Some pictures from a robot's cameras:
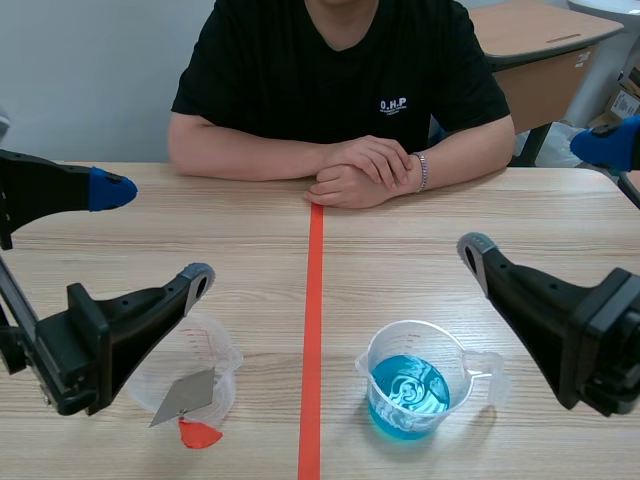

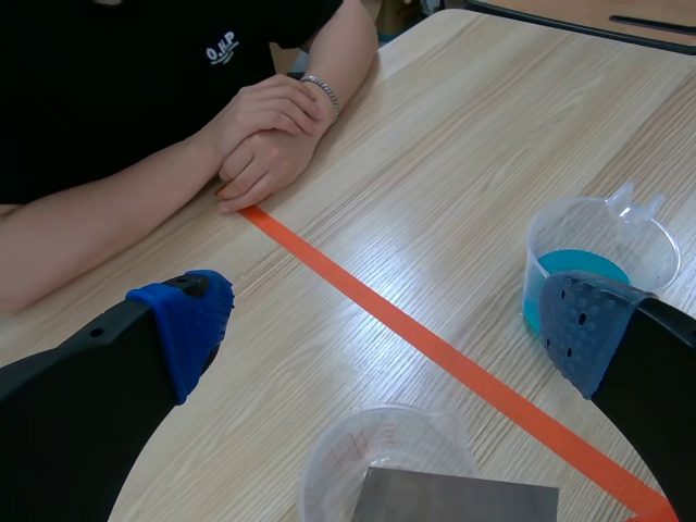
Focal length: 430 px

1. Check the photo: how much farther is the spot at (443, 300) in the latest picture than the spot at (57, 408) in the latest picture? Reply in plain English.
Approximately 0.314 m.
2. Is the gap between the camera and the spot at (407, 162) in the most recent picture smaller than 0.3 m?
No
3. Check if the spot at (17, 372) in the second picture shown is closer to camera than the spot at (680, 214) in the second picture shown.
Yes
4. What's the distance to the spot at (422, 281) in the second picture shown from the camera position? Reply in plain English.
Depth: 0.393 m.
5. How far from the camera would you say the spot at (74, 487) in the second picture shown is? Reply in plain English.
Close to 0.067 m.
